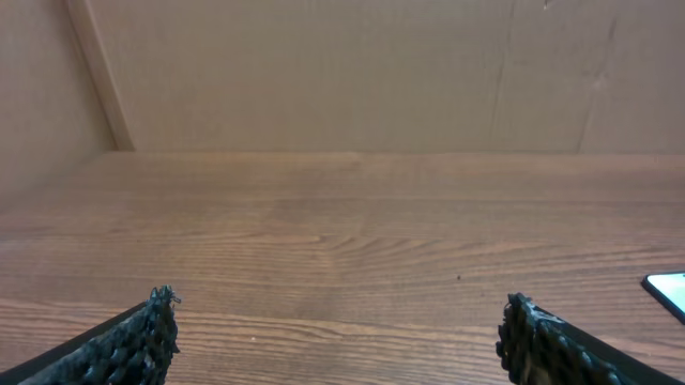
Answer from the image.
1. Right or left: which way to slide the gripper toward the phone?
right
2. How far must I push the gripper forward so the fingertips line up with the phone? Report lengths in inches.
6.8
